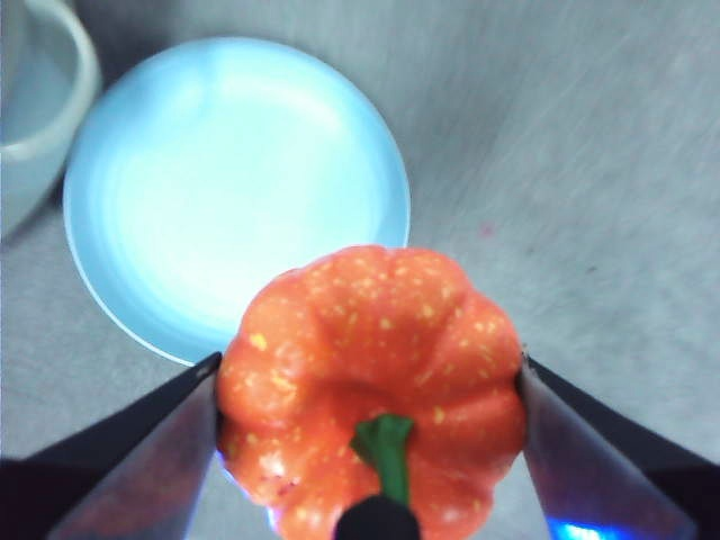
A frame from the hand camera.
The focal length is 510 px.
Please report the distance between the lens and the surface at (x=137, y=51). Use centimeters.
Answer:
31 centimeters, roughly.
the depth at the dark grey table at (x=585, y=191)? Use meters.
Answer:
Looks like 0.38 meters.
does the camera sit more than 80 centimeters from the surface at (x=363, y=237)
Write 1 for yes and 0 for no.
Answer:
0
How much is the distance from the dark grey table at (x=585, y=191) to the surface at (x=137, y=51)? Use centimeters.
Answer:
Around 32 centimeters.
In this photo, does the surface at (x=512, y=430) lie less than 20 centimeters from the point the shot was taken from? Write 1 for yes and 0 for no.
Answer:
1
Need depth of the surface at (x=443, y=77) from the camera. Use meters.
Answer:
0.36 meters or so.
